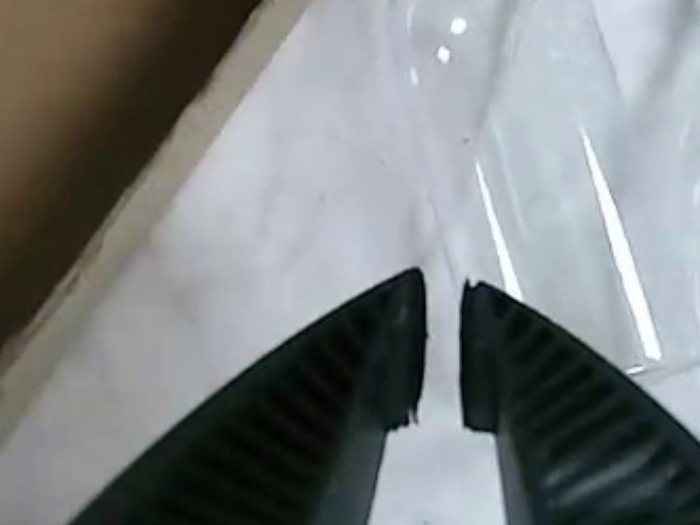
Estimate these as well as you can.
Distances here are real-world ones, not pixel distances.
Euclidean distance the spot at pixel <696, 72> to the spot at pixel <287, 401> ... 7.2 inches
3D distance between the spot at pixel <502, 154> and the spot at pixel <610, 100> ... 1.5 inches
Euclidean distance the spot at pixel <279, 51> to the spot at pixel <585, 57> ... 3.1 inches
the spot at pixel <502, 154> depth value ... 8.8 inches
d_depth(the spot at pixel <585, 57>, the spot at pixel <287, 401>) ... 5.0 inches
